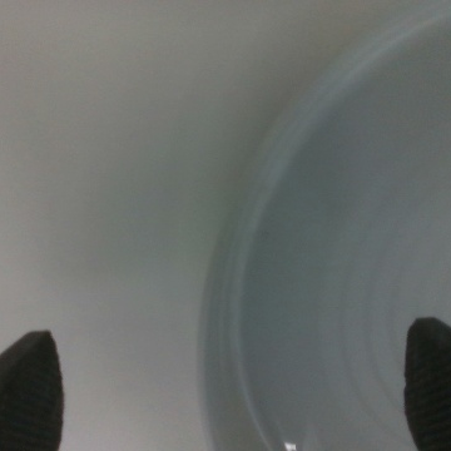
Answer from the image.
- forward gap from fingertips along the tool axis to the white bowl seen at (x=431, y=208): 3 centimetres
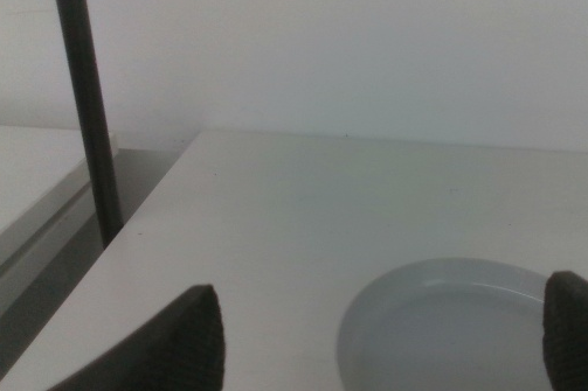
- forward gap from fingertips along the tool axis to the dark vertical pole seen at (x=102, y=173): 29 centimetres
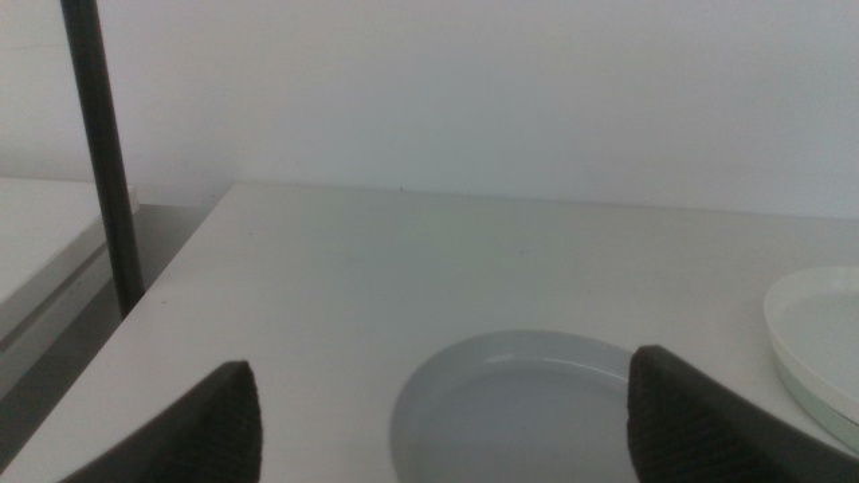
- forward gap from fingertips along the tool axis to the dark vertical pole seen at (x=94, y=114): 29 centimetres
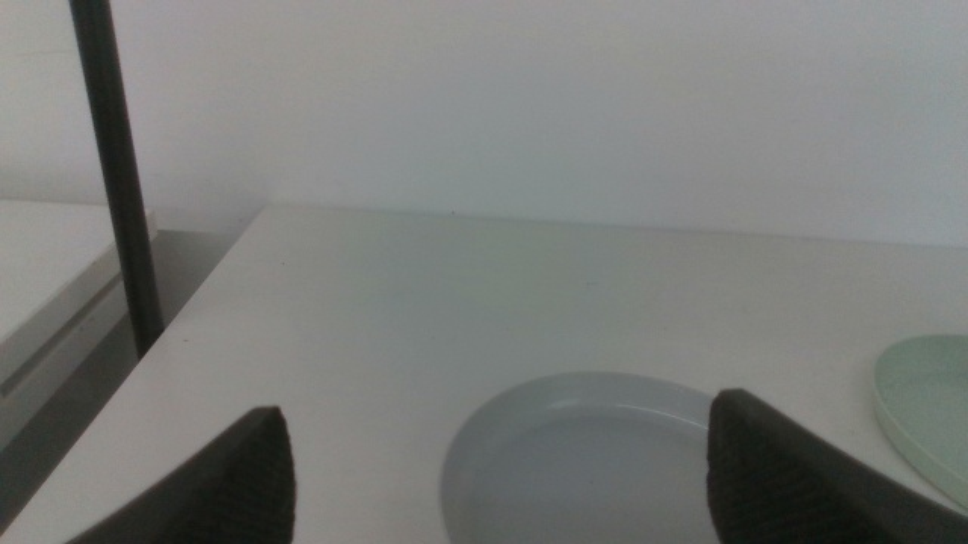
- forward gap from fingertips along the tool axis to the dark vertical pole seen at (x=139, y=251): 30 centimetres
